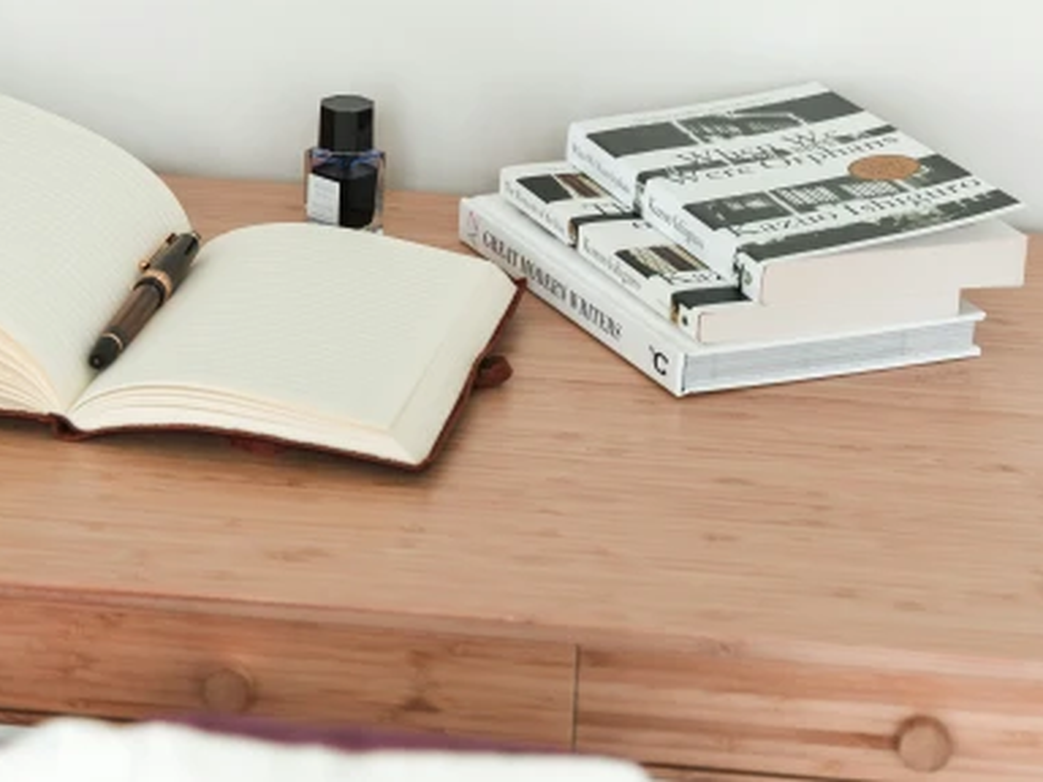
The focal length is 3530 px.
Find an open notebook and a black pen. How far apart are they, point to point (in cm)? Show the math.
Open notebook: pixel (63, 259), depth ≈ 137.8 cm
Black pen: pixel (145, 297), depth ≈ 138.1 cm
Difference in the image plane ≈ 3.5 cm
Depth difference = 138.1 - 137.8 = 0.3 cm
Distance = √(difference in the image plane² + depth difference²) = √(3.5² + 0.3²) = 3.5 cm
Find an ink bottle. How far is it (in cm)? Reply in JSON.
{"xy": [343, 166], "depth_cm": 148.2}
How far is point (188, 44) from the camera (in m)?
1.575
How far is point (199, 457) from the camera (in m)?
1.317
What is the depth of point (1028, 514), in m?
1.281
